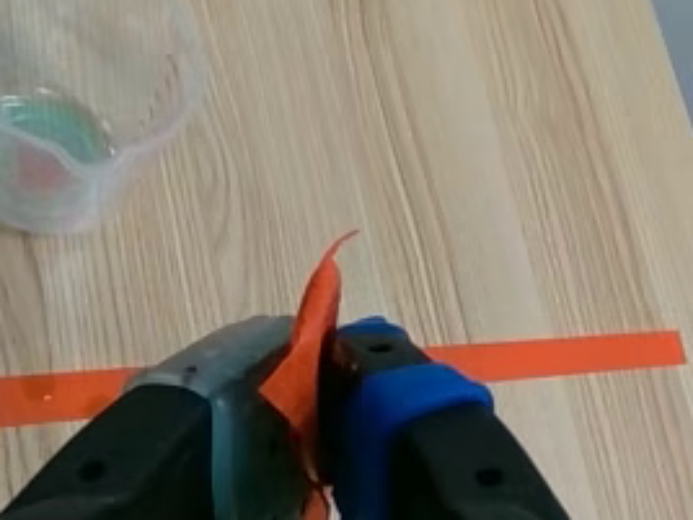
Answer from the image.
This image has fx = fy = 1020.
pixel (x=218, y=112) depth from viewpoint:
0.49 m.
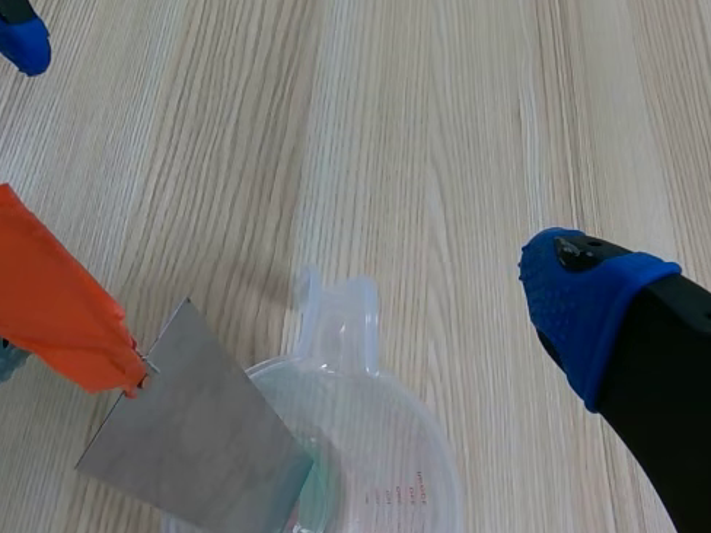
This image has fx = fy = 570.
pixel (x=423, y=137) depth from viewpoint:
0.35 m.
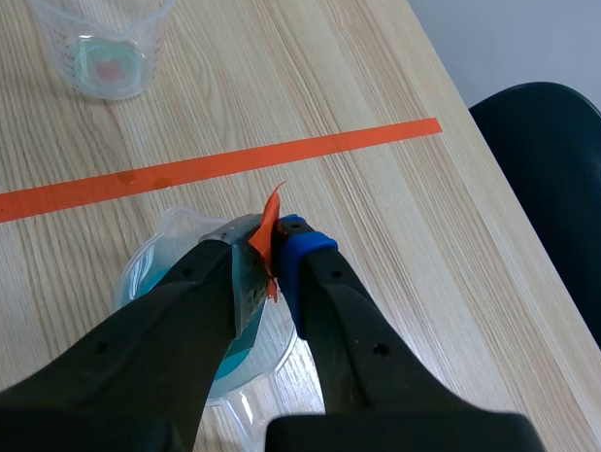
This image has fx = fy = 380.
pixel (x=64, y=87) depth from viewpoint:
0.30 m.
